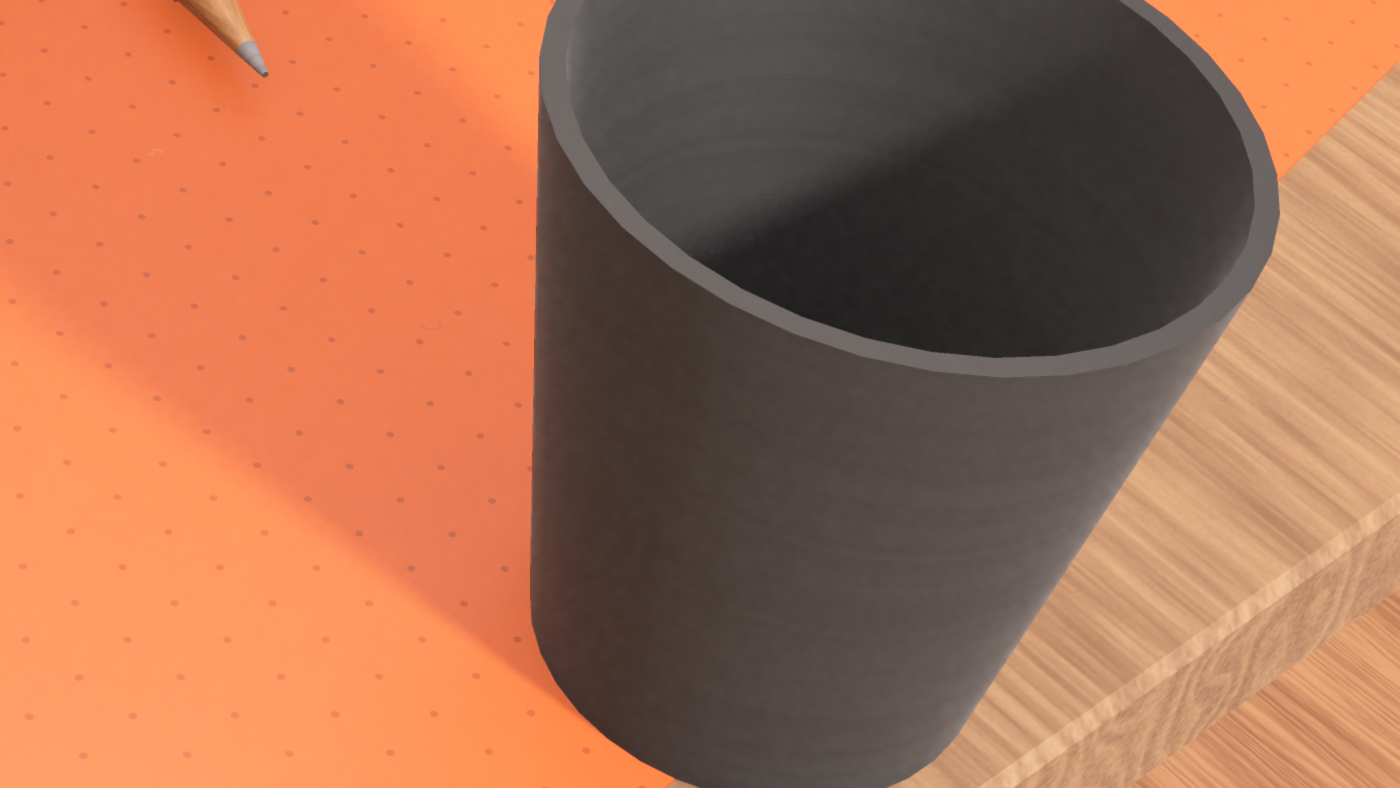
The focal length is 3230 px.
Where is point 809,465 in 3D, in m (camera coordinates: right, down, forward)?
(0.012, 0.008, 0.352)

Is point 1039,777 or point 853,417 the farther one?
point 1039,777

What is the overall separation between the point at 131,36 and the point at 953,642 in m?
0.180

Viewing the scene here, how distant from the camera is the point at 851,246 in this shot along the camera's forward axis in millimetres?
425

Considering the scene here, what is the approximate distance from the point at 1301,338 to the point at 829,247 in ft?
0.338

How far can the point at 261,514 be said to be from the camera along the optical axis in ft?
1.391

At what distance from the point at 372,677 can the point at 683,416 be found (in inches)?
2.87

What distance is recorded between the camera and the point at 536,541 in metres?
0.406

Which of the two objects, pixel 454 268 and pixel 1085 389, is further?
pixel 454 268

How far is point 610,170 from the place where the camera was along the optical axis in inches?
15.70

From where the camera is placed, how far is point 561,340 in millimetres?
371

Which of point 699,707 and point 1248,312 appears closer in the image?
point 699,707

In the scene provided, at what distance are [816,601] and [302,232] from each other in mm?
128

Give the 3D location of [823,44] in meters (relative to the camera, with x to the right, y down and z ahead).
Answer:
(0.016, -0.044, 0.408)

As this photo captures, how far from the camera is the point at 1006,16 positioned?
1.323 ft

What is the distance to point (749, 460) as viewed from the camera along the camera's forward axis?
1.165ft

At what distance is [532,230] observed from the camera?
0.477 m

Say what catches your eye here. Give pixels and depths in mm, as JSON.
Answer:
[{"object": "cup", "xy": [816, 467], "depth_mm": 352}]
